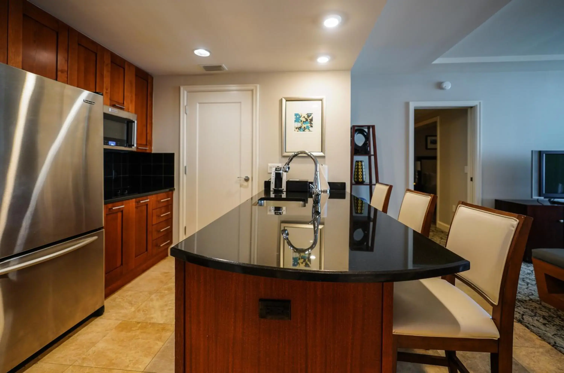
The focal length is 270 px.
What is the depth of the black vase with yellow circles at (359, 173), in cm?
342.2
